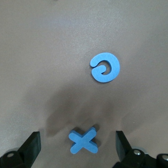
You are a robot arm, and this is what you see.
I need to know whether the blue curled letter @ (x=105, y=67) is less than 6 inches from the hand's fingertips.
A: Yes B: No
A: Yes
